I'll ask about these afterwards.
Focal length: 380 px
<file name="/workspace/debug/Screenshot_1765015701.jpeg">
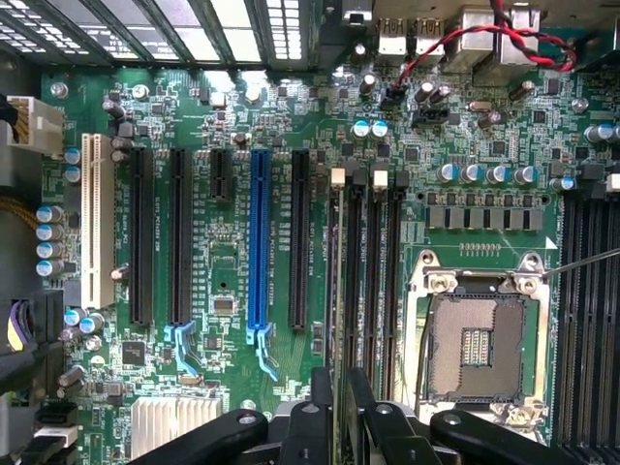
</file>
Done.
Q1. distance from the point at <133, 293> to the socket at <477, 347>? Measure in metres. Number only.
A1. 0.182

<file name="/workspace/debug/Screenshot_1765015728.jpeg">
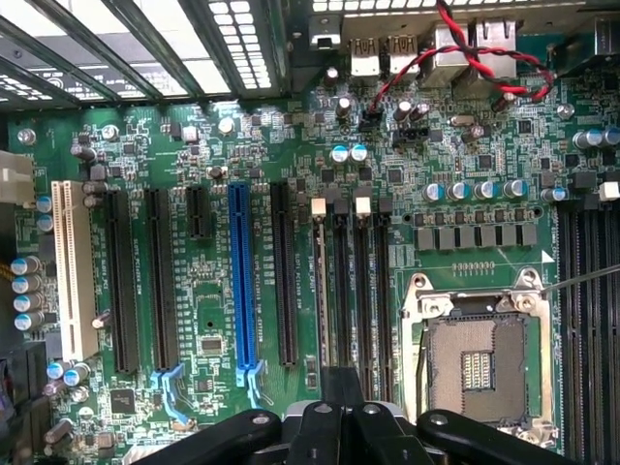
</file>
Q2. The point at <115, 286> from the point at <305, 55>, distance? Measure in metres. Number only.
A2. 0.146

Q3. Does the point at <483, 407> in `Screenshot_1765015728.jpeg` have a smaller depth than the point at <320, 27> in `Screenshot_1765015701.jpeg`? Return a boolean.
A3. False

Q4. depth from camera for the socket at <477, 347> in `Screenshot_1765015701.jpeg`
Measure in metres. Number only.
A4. 0.202

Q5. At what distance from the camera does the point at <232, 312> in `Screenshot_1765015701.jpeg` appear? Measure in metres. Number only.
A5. 0.202

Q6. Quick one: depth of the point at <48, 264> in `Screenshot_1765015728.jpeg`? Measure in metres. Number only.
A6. 0.190

